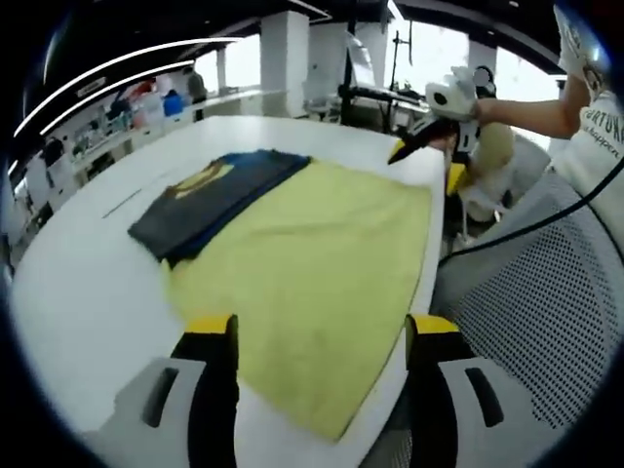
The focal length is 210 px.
The surface at (301, 212) is how far from the camera, in cm? Digits only. Answer: 27.4
How much further from the lens than the surface at (224, 334) is the surface at (301, 328), in cm? Digits only. Answer: 7.5
Depth to the surface at (312, 368), please. (Unit: cm) Digits only. Answer: 13.0
The surface at (180, 104) is further than the surface at (371, 323) by how much, in cm? Digits only. Answer: 154.0
At what distance from the camera does the surface at (357, 80) appear, in cm? Digits only. Answer: 60.5
Estimate how far the surface at (312, 368) lies from the surface at (301, 328) in the physical scene. (Unit: cm) Digits only. Answer: 3.6
The surface at (224, 334) to the surface at (371, 323), how far, in cm? Digits only. Answer: 12.2
